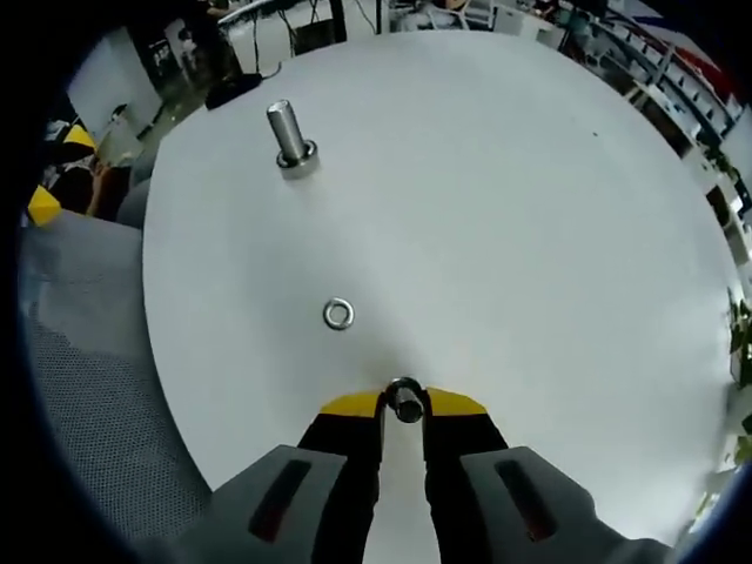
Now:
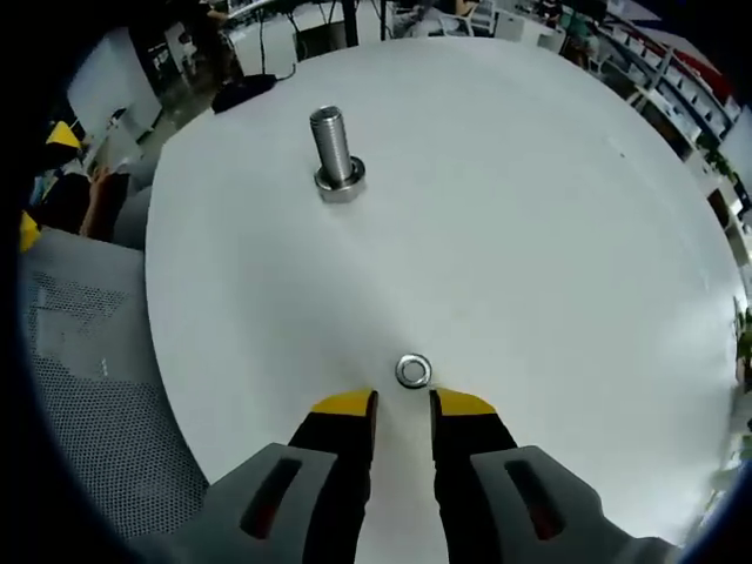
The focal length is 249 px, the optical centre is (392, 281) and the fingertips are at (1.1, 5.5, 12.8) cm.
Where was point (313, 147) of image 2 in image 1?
[272, 133]
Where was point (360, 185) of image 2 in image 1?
[313, 162]
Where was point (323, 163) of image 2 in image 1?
[281, 146]
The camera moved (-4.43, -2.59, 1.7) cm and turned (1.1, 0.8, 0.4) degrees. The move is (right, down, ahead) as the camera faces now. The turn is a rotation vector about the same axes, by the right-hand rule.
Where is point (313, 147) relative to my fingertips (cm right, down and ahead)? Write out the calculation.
In image 1: (272, 133)
Lens distortion: too large to triangulate
Estimated depth ~ 19.2 cm
Right of the camera ~ -7.1 cm
Down from the camera ~ -12.0 cm
Offset = (right, down, depth) - fingertips = (-7.1, -12.0, 19.2) - (1.1, 5.5, 12.8) = (-8.2, -17.5, 6.4) cm
Would closing now pinch that exact spot? no
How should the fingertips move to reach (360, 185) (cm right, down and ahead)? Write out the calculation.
In image 1: (313, 162)
Lens distortion: too large to triangulate
Estimated depth ~ 15.8 cm
Right of the camera ~ -2.2 cm
Down from the camera ~ -6.5 cm
Offset = (right, down, depth) - fingertips = (-2.2, -6.5, 15.8) - (1.1, 5.5, 12.8) = (-3.3, -12.0, 3.0) cm
Would closing now pinch that exact spot? no
